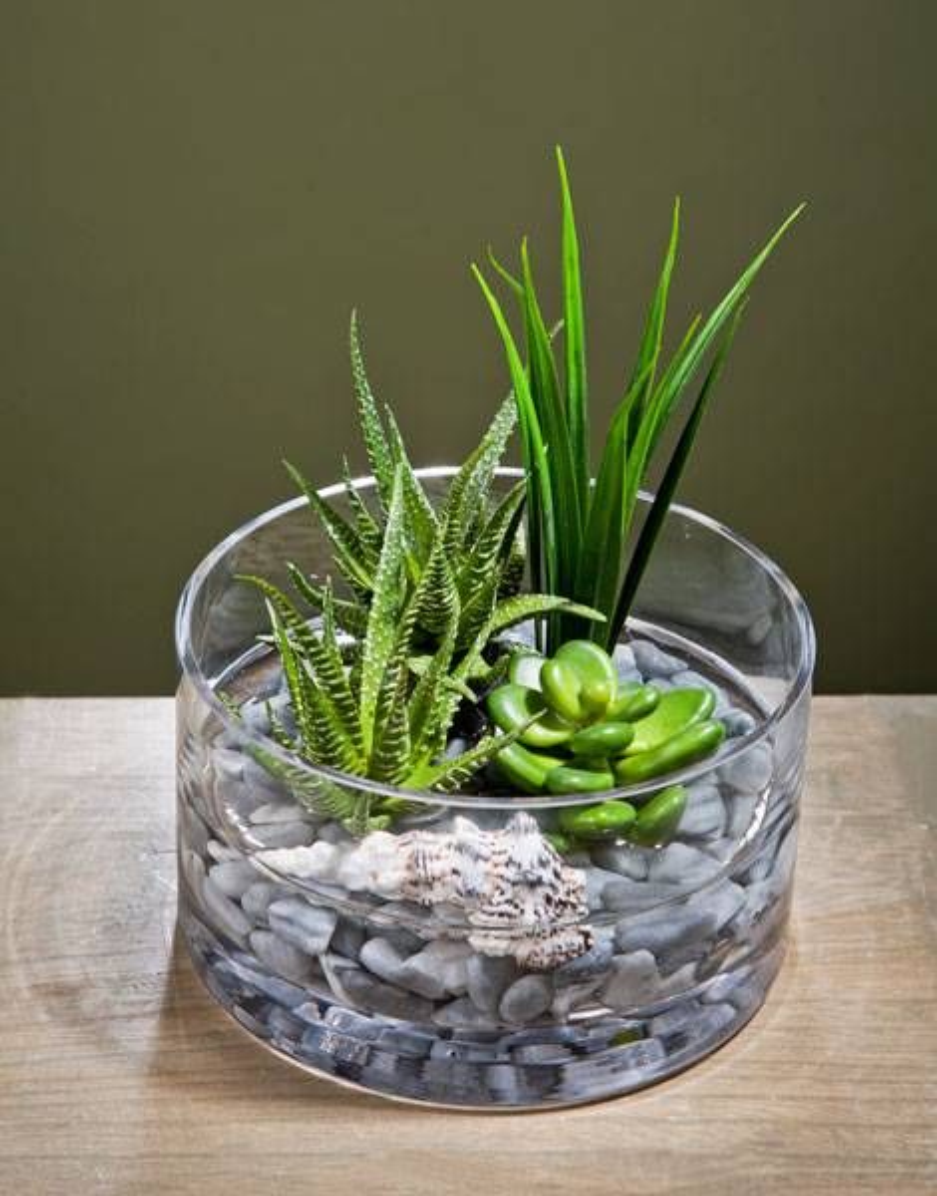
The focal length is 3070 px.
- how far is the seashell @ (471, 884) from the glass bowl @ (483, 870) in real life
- Approximately 0.005 m.
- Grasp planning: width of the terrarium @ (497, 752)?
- Approximately 0.185 m.
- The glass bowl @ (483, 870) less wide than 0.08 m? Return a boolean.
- False
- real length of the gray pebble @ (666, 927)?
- Approximately 0.030 m.
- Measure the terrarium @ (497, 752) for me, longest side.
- Approximately 0.270 m.
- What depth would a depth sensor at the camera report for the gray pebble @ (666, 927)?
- Approximately 0.892 m.
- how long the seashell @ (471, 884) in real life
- Approximately 0.093 m.
